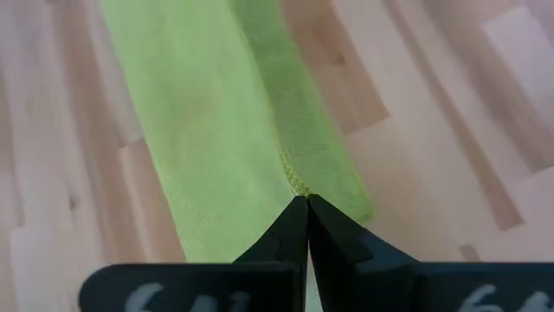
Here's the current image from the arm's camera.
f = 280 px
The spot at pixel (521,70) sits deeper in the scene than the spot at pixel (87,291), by 16.1 cm.
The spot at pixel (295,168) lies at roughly 21.0 cm from the camera.
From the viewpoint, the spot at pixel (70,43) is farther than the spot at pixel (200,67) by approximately 4.3 cm.
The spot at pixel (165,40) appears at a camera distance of 25.7 cm.
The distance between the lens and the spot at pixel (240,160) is 22.1 cm.
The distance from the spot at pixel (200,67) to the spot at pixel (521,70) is 24.6 cm.
